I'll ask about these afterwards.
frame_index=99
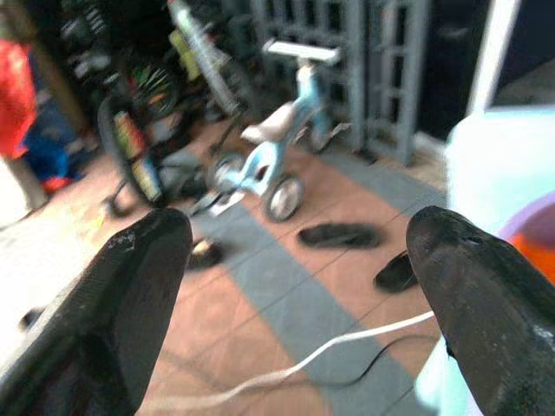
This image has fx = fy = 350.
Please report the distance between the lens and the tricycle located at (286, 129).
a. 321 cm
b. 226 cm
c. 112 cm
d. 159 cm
c. 112 cm
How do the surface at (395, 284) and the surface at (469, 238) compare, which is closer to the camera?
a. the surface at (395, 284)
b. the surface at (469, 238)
b. the surface at (469, 238)
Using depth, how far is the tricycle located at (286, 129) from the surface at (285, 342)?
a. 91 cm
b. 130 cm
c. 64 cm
c. 64 cm
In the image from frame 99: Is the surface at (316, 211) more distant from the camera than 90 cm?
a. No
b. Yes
b. Yes
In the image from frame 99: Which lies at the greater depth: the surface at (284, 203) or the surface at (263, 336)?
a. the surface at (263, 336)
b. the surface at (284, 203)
b. the surface at (284, 203)
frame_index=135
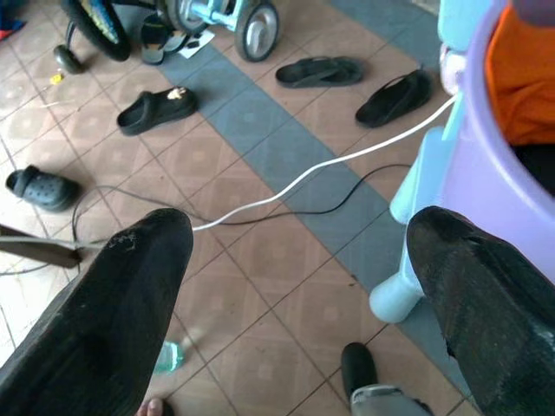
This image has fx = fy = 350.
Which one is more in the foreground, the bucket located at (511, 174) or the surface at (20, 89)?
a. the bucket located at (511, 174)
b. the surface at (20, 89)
a. the bucket located at (511, 174)
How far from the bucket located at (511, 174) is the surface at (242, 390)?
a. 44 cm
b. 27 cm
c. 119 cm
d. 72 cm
d. 72 cm
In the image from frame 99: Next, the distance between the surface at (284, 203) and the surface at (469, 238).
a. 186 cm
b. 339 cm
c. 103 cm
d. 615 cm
c. 103 cm
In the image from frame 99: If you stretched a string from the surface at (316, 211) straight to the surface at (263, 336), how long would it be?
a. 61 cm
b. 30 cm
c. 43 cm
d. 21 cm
c. 43 cm
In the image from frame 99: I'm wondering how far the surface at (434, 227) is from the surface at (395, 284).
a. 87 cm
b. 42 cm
a. 87 cm
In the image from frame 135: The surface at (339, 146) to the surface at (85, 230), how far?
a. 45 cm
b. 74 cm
b. 74 cm
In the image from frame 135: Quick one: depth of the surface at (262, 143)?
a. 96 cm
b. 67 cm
a. 96 cm
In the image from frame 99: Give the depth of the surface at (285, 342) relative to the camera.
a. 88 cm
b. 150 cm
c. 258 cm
a. 88 cm
